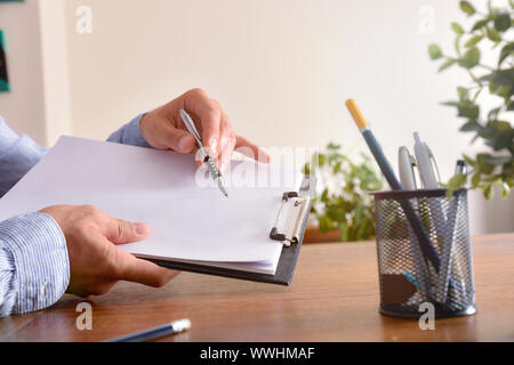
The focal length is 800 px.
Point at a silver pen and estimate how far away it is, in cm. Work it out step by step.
Location: (203, 152)
Opposite edges: (182, 110), (227, 196)
Size in the image = sqrt((227 - 182)^2 + (196 - 110)^2) = 97 px
Actual size: about 10.1 cm
Distance = focal length * actual size / size in the image = 800 * 10.1 / 97 = 83.3 cm
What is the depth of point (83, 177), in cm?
82.2
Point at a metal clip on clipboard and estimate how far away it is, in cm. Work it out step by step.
Location: (291, 219)
Opposite edges: (282, 243), (300, 193)
Size in the image = sqrt((300 - 282)^2 + (243 - 193)^2) = 53 px
Actual size: about 5.1 cm
Distance = focal length * actual size / size in the image = 800 * 5.1 / 53 = 77.0 cm
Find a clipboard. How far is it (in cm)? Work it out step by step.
Location: (284, 237)
Opposite edges: (175, 269), (310, 210)
Size in the image = sqrt((310 - 175)^2 + (269 - 210)^2) = 147 px
Actual size: about 14.0 cm
Distance = focal length * actual size / size in the image = 800 * 14.0 / 147 = 76.2 cm
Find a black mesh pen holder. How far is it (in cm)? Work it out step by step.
Location: (414, 258)
Opposite edges: (415, 191), (435, 317)
Size in the image = sqrt((435 - 415)^2 + (317 - 191)^2) = 128 px
Actual size: about 9.9 cm
Distance = focal length * actual size / size in the image = 800 * 9.9 / 128 = 61.9 cm
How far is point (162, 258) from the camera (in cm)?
70.8
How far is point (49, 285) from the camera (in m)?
0.699
